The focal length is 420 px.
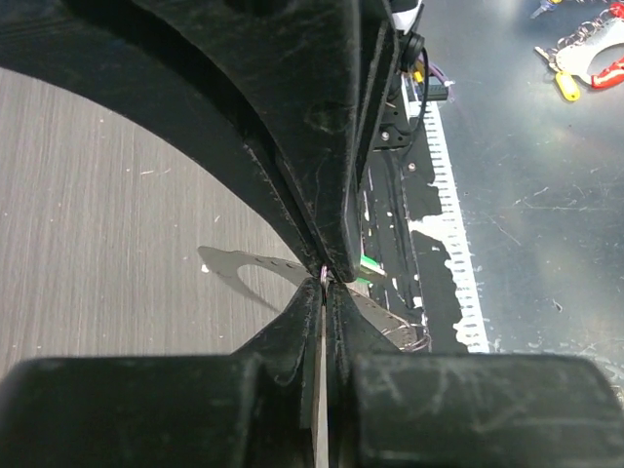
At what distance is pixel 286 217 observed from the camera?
110 millimetres

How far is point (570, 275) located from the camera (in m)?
0.50

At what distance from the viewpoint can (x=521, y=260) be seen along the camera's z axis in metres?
0.50

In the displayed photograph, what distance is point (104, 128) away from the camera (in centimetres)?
57.5

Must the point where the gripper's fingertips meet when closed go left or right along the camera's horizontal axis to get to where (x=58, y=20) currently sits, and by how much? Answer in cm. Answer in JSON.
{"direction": "left", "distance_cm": 3.3}

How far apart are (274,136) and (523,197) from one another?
53.4 cm

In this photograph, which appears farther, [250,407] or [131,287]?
[131,287]

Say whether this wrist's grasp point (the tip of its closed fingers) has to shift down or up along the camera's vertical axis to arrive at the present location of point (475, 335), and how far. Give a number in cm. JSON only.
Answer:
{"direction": "down", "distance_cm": 9.8}

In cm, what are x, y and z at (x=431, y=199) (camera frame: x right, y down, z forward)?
(15.3, -4.4, 53.3)

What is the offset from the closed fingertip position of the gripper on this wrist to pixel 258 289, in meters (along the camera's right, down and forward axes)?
(-0.065, 0.046, 0.347)

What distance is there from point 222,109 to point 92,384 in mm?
53

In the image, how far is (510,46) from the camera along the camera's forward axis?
621 mm

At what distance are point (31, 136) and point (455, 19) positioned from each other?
63.2 cm

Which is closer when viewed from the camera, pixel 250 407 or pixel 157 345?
pixel 250 407

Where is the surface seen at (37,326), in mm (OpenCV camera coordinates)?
(-309, 104, 483)

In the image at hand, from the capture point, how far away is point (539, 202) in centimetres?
53.2

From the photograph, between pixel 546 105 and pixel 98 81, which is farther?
pixel 546 105

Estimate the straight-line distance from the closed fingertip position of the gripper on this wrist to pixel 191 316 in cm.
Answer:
37.3

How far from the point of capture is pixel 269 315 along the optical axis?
0.49 meters

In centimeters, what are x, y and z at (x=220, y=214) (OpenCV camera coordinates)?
(-11.3, -2.5, 53.0)

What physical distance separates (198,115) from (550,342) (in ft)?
1.69

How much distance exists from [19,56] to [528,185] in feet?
1.91

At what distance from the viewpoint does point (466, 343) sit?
0.47 m

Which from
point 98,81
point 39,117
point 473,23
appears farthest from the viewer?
point 473,23

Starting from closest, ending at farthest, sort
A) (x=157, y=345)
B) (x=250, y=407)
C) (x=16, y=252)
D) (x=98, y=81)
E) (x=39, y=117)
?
(x=250, y=407) < (x=98, y=81) < (x=157, y=345) < (x=16, y=252) < (x=39, y=117)

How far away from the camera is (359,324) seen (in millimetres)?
99

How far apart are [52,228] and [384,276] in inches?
16.12
